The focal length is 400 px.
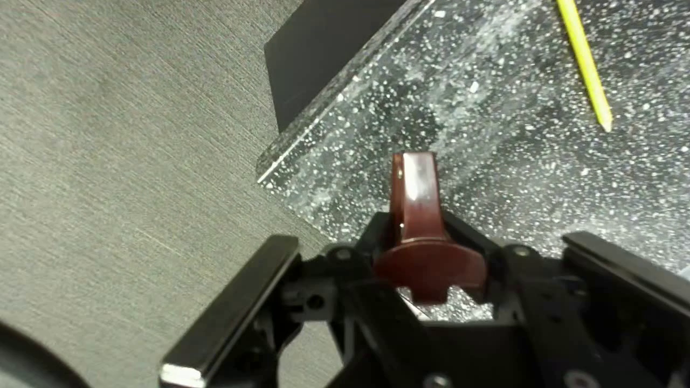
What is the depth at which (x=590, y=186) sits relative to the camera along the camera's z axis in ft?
0.932

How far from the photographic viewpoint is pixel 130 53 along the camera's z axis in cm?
96.1

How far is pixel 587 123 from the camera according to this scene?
0.261 meters

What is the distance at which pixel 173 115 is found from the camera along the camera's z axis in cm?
103.8

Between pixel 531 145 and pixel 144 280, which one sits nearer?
pixel 531 145

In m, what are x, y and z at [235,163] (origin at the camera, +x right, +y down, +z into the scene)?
(-0.313, -0.090, 1.126)

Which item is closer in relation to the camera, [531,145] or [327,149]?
[327,149]

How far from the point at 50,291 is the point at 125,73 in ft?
2.312

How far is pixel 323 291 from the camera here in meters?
0.116

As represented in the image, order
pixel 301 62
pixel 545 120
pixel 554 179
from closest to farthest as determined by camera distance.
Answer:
pixel 545 120 → pixel 554 179 → pixel 301 62

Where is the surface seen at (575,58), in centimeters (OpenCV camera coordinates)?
(13.9, -8.3, 23.9)

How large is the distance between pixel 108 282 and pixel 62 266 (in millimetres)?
128

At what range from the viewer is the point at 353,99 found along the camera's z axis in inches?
8.98

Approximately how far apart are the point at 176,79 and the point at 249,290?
1.035 m

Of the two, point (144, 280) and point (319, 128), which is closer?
point (319, 128)

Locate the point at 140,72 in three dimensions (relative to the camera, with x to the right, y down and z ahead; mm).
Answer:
(-508, -305, 982)

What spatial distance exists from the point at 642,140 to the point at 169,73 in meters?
1.007

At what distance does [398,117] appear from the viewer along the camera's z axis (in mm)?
237

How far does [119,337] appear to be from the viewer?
4.233ft

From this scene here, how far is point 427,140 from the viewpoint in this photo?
24.6 cm

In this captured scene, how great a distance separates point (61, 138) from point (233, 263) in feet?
1.884

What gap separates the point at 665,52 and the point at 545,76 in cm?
8.0

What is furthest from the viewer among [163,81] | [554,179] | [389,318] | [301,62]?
[163,81]
